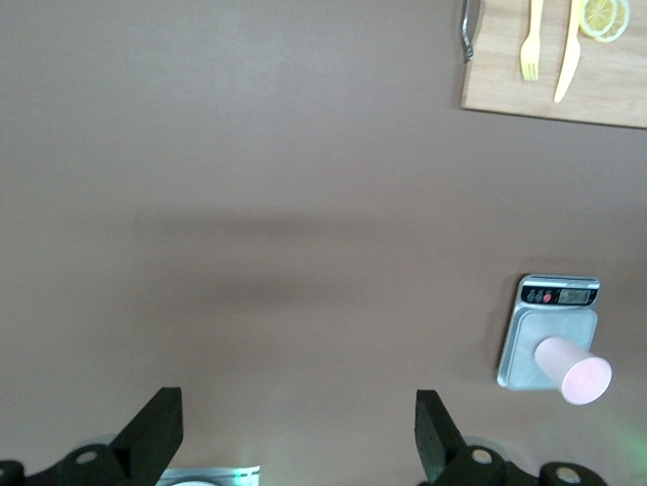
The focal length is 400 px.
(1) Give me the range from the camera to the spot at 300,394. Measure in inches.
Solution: 25
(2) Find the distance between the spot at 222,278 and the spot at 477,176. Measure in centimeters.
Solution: 40
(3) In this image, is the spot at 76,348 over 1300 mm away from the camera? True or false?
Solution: False
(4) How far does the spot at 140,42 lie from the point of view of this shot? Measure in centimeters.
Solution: 48
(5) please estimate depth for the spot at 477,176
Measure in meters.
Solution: 0.58
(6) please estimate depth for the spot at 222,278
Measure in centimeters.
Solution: 57
